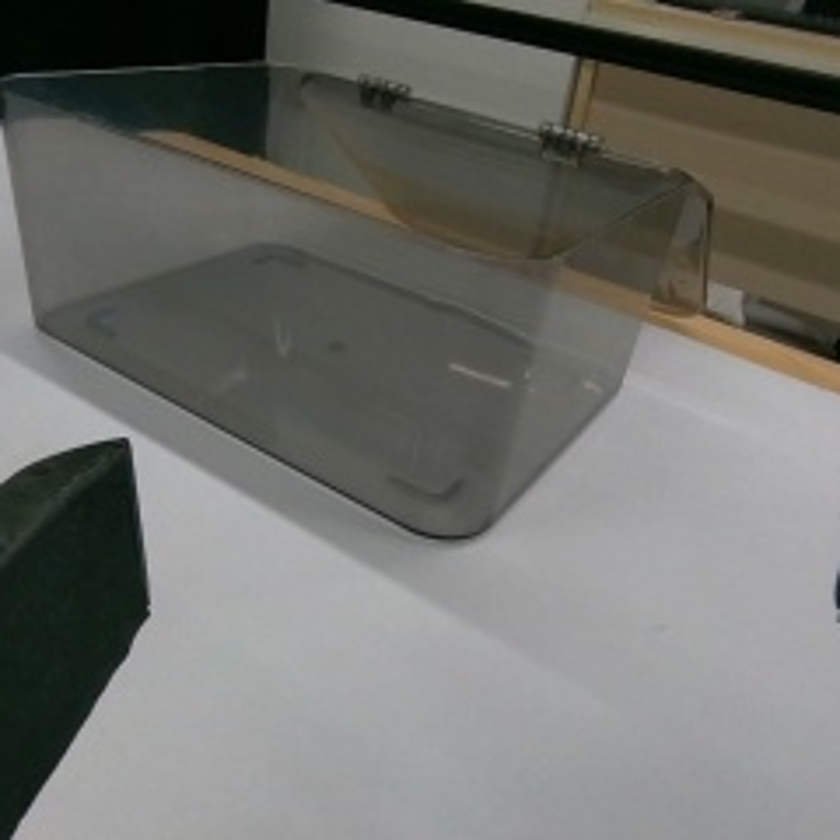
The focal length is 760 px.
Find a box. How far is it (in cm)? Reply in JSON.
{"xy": [358, 264], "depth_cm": 21.4}
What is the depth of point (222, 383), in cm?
26.6
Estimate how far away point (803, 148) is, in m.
1.263
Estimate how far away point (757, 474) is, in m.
0.309
